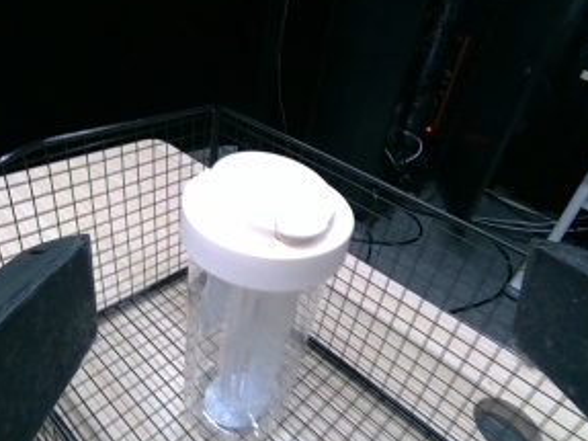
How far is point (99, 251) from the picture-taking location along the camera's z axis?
1.404 ft

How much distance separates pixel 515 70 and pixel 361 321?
1.297 metres

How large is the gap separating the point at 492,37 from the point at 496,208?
902mm

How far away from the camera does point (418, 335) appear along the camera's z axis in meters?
0.411

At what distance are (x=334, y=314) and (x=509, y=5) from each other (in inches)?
53.02

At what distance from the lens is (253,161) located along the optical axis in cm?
22.8

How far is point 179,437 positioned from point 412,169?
1.844 meters

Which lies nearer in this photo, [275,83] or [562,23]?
[562,23]

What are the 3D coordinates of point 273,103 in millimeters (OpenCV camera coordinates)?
(-79, -433, 1646)

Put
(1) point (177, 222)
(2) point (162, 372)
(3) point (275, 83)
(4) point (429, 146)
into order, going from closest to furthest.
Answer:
(2) point (162, 372), (1) point (177, 222), (3) point (275, 83), (4) point (429, 146)

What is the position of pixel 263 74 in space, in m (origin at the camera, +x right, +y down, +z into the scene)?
(-0.112, -0.520, 1.584)

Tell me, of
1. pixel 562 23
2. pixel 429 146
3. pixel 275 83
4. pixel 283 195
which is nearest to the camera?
pixel 283 195

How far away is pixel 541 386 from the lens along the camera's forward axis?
0.386m

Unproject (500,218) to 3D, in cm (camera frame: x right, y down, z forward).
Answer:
(91.5, -1.0, 205.4)

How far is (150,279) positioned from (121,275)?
0.027 metres

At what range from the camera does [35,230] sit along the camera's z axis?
1.420 feet

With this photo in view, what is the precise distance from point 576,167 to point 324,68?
3.202ft

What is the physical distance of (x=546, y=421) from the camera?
1.164ft

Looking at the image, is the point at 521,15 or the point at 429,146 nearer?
the point at 521,15

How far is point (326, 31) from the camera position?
4.758 ft

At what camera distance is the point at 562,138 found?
65.15 inches

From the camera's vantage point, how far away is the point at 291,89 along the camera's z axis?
5.295ft

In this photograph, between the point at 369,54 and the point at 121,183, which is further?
the point at 369,54
